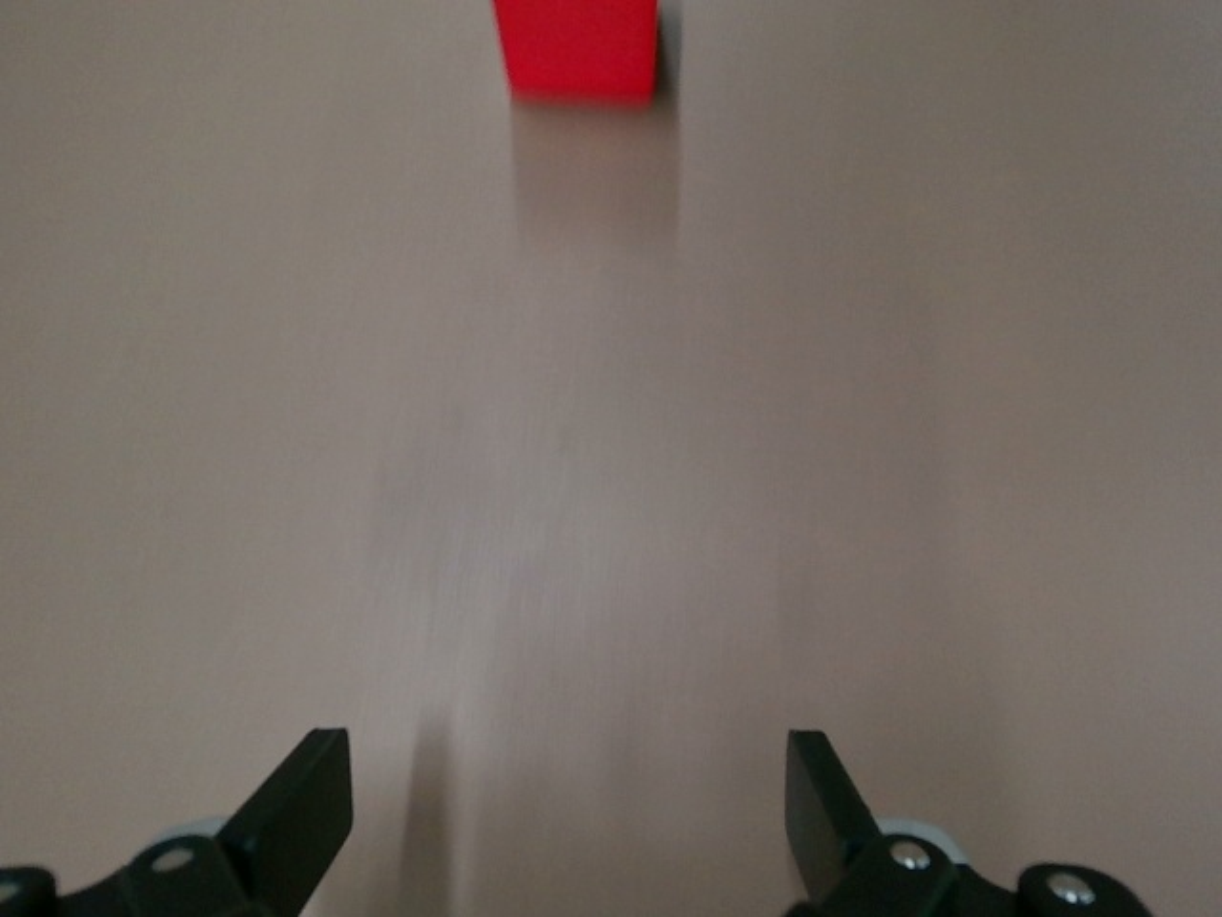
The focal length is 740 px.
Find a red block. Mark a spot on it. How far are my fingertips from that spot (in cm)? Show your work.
Where the fingertips would meet: pixel (570, 746), depth ≈ 16.4 cm
Red block: pixel (569, 48), depth ≈ 23.3 cm
Forward = object depth − fingertip depth = 23.3 − 16.4 = 6.9 cm
Right of the fingertips ≈ -0.5 cm
Down from the fingertips ≈ -19.5 cm
Distance = √(forward² + right² + down²) = √(6.9² + (-0.5)² + (-19.5)²) = 20.7 cm
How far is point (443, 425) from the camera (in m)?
0.209
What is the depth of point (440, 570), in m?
0.195
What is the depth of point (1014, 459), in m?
0.204
